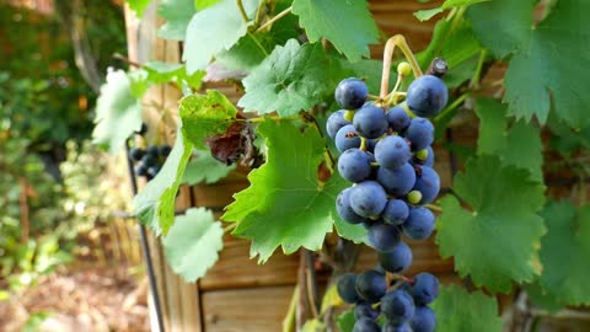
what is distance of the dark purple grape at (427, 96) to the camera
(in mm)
The dark purple grape at (427, 96) sits about 331 mm away.
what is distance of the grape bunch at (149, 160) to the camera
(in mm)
The grape bunch at (149, 160) sits about 514 mm away.
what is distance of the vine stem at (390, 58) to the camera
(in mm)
The vine stem at (390, 58) sits about 353 mm away.
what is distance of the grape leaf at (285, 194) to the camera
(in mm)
The grape leaf at (285, 194) sits about 393 mm away.
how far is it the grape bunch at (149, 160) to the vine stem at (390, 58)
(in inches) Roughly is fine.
About 8 in, straight-line.
